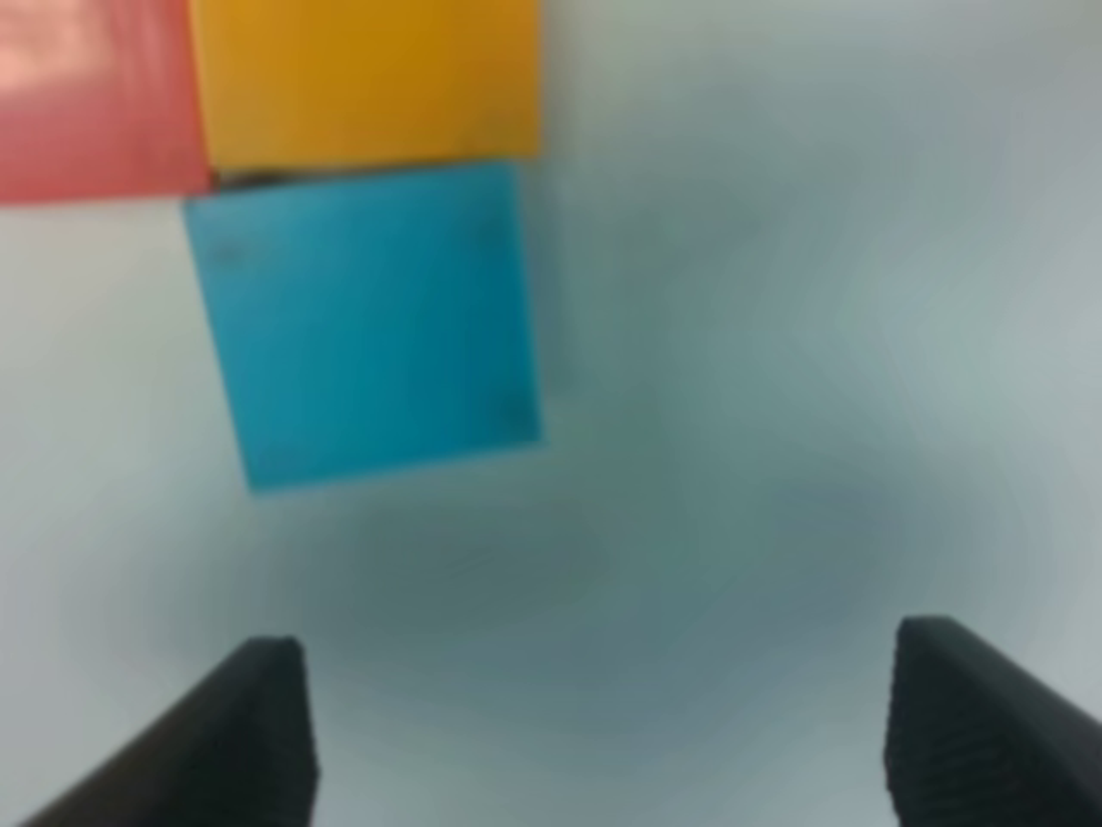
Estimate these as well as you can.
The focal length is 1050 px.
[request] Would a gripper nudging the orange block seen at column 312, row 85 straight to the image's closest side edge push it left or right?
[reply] Left.
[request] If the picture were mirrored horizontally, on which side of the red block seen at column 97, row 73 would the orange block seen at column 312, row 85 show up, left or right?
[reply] Left.
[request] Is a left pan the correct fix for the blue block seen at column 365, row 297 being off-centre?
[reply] Yes.
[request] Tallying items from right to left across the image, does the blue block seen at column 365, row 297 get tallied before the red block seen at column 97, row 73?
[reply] Yes.
